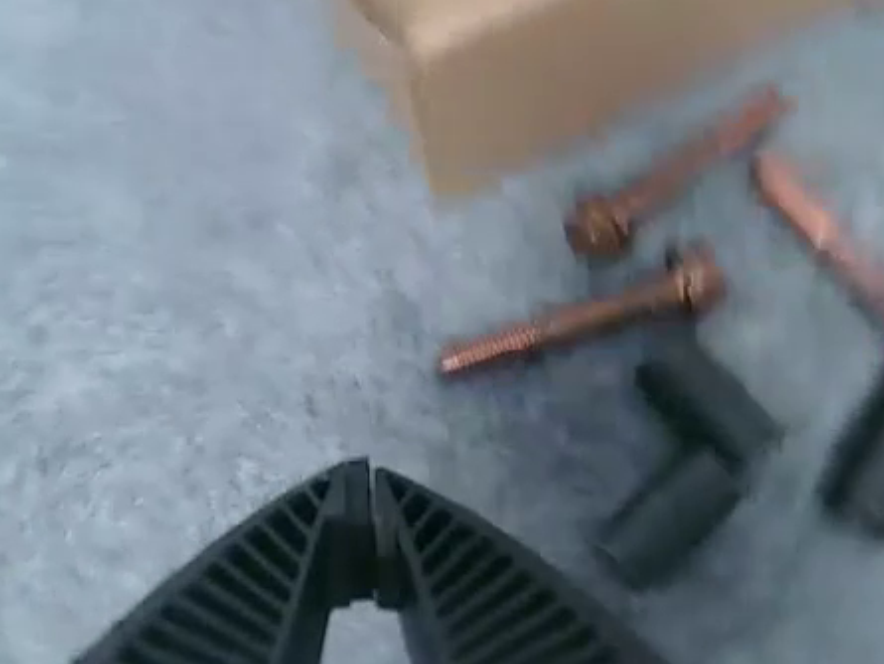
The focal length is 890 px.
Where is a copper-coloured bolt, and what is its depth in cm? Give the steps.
Pixel: (688, 285)
Edges: (441, 356), (719, 272)
Size in the image = sqrt((719 - 441)^2 + (356 - 272)^2) = 290 px
Physical size ≈ 7.4 cm
Depth = focal length * physical size / size in the image = 890 * 7.4 / 290 = 22.7 cm
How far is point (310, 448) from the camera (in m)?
0.24
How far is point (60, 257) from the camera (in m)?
0.27
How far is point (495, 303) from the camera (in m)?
0.25
